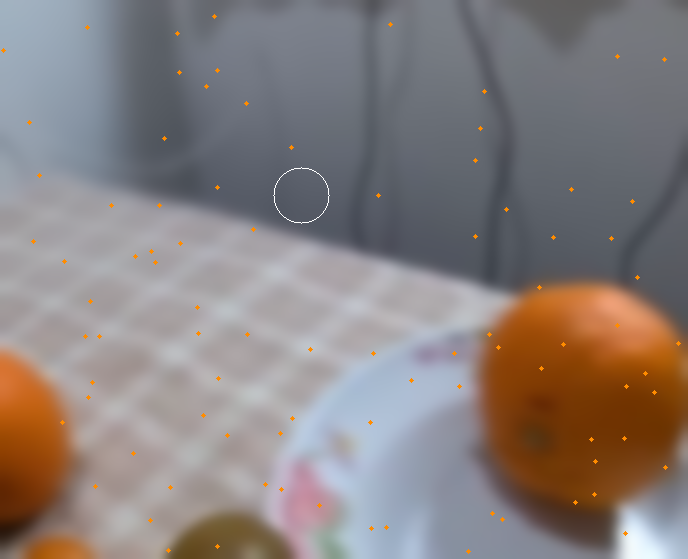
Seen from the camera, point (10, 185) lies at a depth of four hundred seventy-six millimetres.
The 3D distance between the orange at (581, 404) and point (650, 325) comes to thirty-four millimetres.
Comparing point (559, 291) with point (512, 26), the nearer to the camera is point (559, 291).
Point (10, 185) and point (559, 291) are four hundred thirty-nine millimetres apart.
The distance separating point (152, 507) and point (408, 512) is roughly ninety-four millimetres.
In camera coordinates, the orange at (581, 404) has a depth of one hundred seventy-eight millimetres.
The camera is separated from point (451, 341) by two hundred forty-eight millimetres.
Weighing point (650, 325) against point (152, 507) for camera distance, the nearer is point (650, 325).
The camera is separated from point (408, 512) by two hundred nine millimetres.
